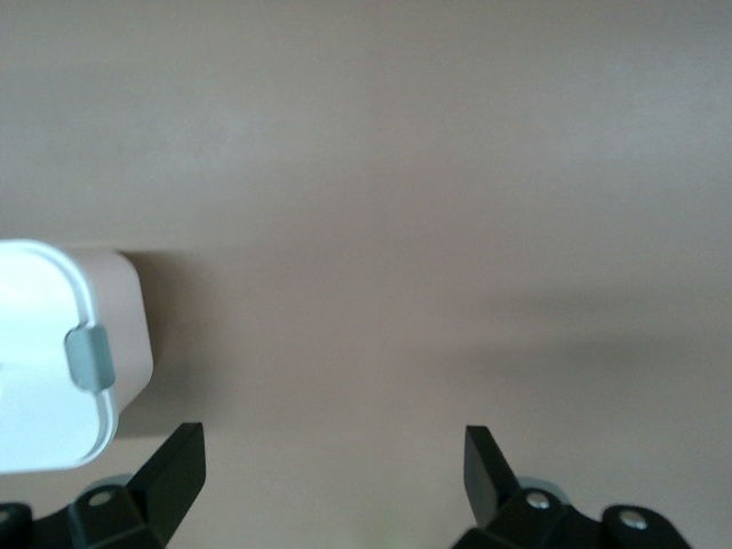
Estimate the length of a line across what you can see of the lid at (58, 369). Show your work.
Real span: about 22.6 cm
Edge pixels: (58, 249), (58, 468)
Apparent span = 468 - 249 = 219 px
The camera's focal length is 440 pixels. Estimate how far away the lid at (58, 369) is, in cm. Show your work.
Distance = focal length * real span / apparent span = 440 * 22.6 / 219 = 45.4 cm
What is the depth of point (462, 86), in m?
0.52
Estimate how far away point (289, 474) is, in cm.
61.6
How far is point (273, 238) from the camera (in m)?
0.56
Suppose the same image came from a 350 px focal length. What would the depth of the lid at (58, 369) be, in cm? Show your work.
Distance = focal length * real span / apparent span = 350 * 22.6 / 219 = 36.1 cm
